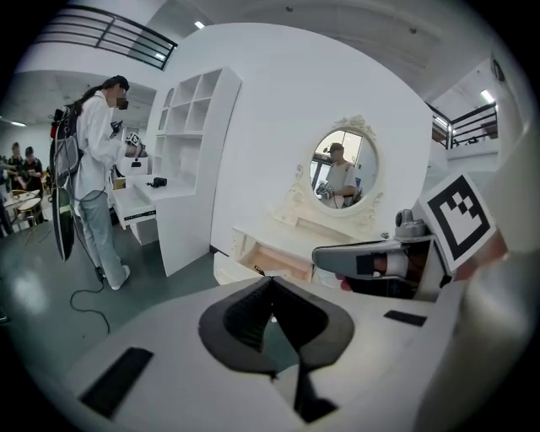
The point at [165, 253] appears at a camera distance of 86.6 cm.
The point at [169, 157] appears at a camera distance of 115.6 cm.
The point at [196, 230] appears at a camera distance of 113.1 cm.
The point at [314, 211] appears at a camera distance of 87.5 cm.
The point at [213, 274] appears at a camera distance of 114.5 cm.
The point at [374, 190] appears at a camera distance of 69.9 cm.
